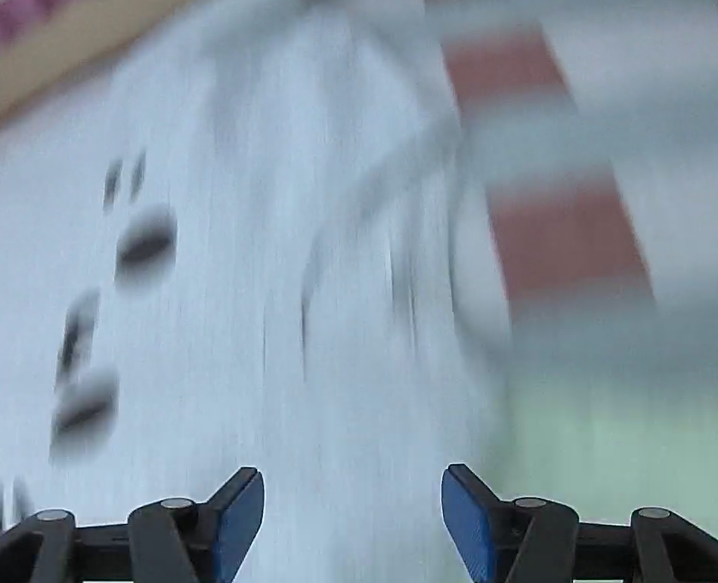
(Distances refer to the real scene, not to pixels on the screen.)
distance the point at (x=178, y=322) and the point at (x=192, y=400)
49 mm
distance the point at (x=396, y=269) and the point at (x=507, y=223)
59 mm
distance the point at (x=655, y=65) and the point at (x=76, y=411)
403 mm
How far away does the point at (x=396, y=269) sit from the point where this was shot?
275 mm
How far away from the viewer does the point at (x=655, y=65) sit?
285 mm
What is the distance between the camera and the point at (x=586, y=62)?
301 mm
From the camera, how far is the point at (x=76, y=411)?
308 mm
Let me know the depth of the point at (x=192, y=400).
280 mm
